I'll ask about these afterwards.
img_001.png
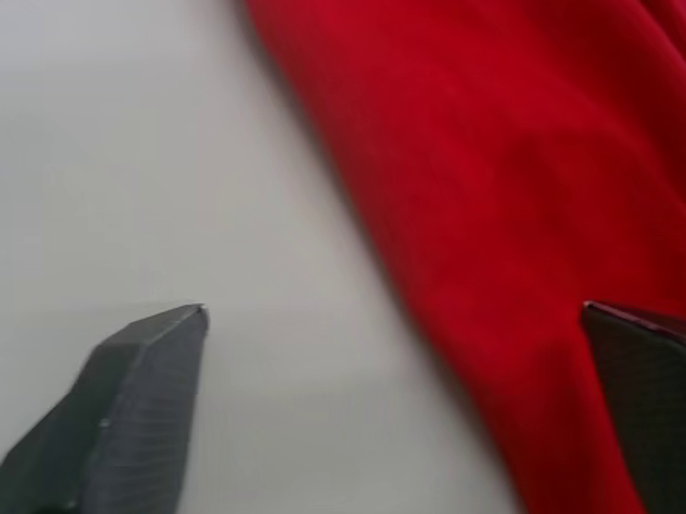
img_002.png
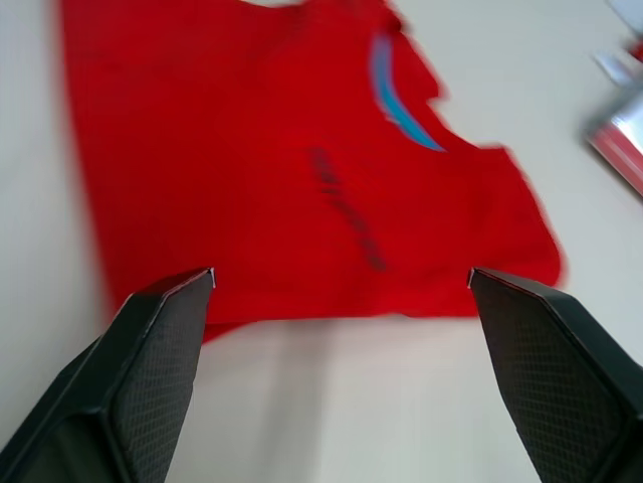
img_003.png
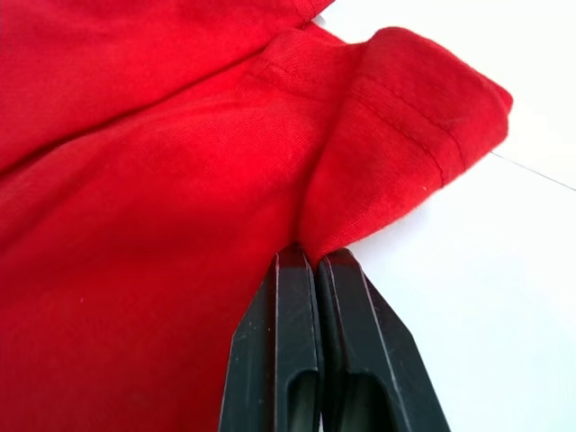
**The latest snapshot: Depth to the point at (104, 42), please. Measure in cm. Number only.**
11.7

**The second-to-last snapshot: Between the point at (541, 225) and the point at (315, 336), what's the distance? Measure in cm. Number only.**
13.9

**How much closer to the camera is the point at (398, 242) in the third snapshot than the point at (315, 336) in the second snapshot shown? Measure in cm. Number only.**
4.4

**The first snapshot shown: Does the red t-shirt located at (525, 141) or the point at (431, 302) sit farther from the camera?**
red t-shirt located at (525, 141)

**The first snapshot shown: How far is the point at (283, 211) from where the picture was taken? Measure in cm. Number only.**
12.4

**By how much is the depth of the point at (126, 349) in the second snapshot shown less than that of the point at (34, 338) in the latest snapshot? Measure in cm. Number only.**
2.9

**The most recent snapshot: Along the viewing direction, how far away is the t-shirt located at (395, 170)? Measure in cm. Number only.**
7.9

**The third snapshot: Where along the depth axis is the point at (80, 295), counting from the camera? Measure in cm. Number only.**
9.2

